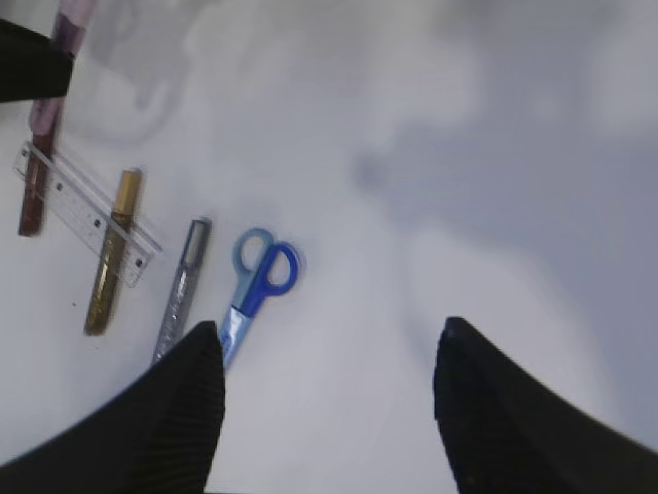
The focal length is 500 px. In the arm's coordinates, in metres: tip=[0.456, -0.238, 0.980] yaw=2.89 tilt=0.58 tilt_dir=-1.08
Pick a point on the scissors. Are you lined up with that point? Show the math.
Scissors: at (254, 288)
Going straight down, the gripper lands at: (452, 267)
Error right in the image ≈ -0.132 m
Error up in the image ≈ -0.017 m
Image right, in the arm's axes = (cos(yaw), sin(yaw)) = (cos(2.89), sin(2.89)) = (-0.969, 0.249)
Image up, in the arm's axes = (-sin(yaw), cos(yaw)) = (-0.249, -0.969)
Move = error right × image right + error up × image up = -0.132 × (-0.969, 0.249) + (-0.017) × (-0.249, -0.969) = (0.132, -0.016) m
New position = tip + move = (0.456, -0.238) + (0.132, -0.016) = (0.588, -0.254) m
Length of the move = √(0.132² + (-0.016)²) = 0.133 m
Lined up (within 0.02 m)? 0.133 ≥ 0.02, so no
